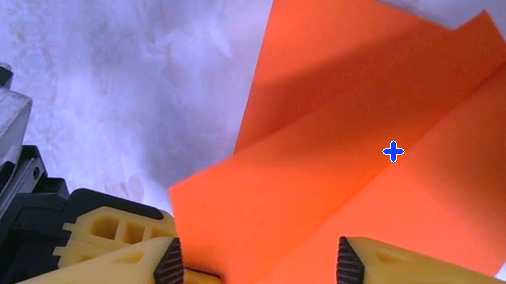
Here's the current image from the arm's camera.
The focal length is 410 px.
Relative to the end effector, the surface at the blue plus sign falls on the right.
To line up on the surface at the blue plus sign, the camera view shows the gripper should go up.
